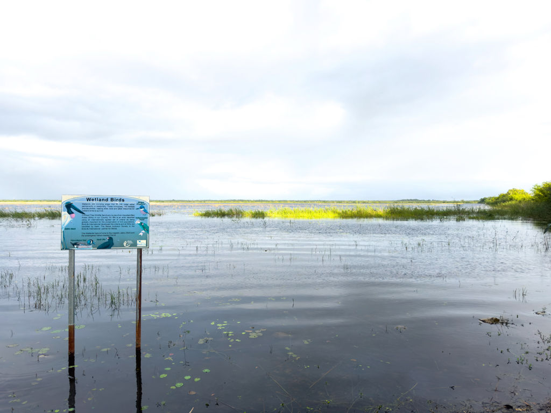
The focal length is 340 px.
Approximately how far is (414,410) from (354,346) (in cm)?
194

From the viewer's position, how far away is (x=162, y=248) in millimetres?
19062

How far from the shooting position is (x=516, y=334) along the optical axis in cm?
675

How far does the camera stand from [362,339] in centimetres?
655

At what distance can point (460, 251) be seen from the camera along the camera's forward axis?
1753 cm

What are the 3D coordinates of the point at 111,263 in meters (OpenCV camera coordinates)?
(-7.12, 2.49, 14.59)

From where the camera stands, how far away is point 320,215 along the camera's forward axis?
46.2 metres

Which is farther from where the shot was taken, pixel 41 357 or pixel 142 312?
pixel 142 312

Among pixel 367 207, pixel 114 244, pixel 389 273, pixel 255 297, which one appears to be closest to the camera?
pixel 114 244

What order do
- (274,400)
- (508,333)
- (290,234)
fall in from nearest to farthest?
(274,400) < (508,333) < (290,234)

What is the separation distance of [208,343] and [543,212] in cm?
5216

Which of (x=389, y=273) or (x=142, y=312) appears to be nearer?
(x=142, y=312)

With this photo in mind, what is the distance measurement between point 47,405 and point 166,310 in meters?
3.94

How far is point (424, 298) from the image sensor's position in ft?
31.1

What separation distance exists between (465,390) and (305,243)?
16.4 m

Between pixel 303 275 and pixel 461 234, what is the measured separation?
750 inches

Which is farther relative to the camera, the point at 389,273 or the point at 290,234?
the point at 290,234

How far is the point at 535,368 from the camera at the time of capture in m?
5.30

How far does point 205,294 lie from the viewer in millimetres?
9789

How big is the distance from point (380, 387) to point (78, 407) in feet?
13.4

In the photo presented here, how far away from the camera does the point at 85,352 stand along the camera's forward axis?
594cm

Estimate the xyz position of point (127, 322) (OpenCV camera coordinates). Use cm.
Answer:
(-329, 259, 749)

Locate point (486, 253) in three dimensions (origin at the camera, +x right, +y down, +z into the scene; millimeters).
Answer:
(10670, 2379, 16969)
